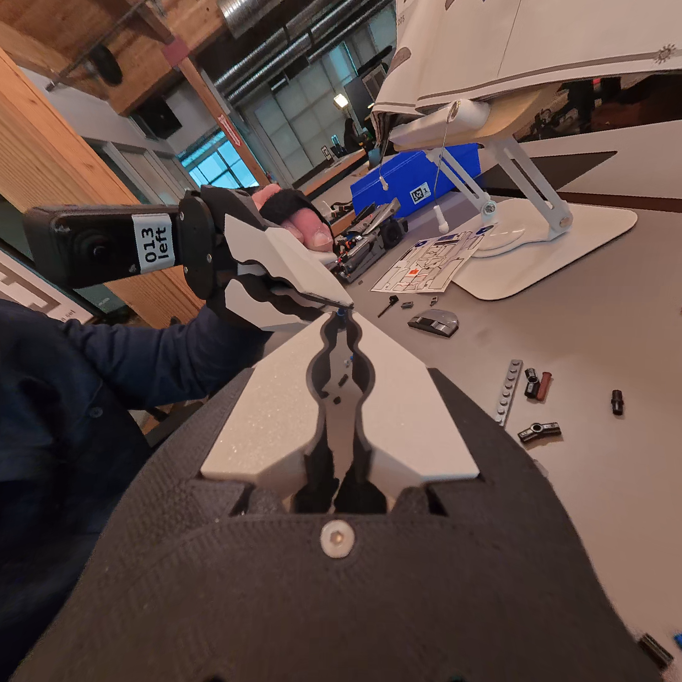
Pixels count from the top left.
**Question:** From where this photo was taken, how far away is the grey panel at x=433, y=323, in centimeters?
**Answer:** ~31.9cm

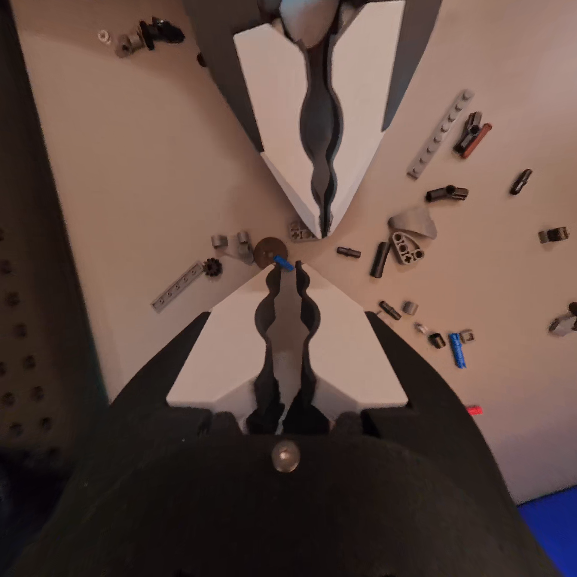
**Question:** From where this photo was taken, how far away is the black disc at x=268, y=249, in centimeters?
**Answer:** ~17.1cm

